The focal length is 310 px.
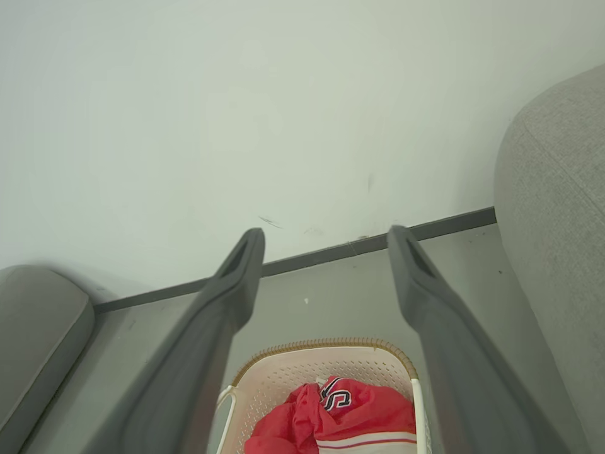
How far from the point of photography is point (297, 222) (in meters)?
0.718

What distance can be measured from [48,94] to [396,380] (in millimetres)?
780

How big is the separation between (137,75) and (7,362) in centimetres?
78.6

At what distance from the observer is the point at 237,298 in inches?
3.37

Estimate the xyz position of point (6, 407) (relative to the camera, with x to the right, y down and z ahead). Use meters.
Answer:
(-0.707, 0.431, 0.723)

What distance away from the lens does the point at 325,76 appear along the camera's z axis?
1.601ft

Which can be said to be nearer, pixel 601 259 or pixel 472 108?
pixel 601 259

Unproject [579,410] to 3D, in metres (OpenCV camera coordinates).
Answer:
(0.259, 0.172, 0.275)

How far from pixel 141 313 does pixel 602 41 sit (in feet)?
4.128

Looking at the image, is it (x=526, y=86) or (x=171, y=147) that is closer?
(x=526, y=86)

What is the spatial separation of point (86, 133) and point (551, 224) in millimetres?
776

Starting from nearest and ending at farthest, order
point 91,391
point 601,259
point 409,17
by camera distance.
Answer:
point 601,259 < point 409,17 < point 91,391

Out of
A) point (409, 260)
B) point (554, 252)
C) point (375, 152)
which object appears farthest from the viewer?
point (375, 152)

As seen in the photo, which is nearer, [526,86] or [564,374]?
[564,374]

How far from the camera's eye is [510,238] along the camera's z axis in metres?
0.396

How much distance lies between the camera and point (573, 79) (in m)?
0.325

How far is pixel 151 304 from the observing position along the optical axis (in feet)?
3.427

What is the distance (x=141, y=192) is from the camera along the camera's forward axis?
724 millimetres

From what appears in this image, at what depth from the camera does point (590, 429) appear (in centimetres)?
25.2

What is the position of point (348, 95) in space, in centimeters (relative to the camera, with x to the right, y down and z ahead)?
(7.6, -21.3, 50.3)

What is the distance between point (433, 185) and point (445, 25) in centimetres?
27.3

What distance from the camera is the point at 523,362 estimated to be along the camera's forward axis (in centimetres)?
44.4

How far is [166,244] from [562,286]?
32.72 inches
